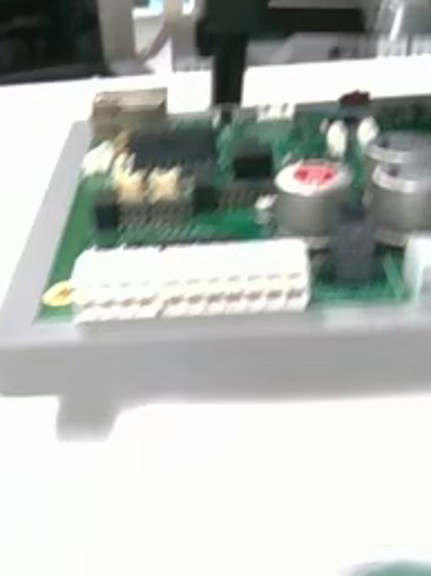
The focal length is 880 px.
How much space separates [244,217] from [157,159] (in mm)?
47

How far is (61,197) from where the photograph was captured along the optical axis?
10.34 inches

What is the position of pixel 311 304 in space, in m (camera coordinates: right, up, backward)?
(0.020, -0.004, -0.192)

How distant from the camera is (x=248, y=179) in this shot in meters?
0.260

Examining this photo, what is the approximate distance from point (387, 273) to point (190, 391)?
2.03 inches

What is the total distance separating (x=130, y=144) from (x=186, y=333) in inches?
4.37

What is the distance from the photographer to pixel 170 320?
18.9cm

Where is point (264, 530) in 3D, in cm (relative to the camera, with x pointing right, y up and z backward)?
(1.9, -9.5, -33.9)

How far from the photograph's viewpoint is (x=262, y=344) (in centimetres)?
18.4

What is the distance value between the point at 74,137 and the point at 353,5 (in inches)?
3.97

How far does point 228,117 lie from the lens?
31.3cm

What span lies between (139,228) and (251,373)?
0.067m

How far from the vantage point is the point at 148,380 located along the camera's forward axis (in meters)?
0.188

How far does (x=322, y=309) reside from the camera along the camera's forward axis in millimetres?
190

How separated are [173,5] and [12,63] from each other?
35.4 cm

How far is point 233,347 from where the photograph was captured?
184 mm

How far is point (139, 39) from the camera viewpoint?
202.1 cm

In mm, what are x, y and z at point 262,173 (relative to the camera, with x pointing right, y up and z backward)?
(13, 33, -262)
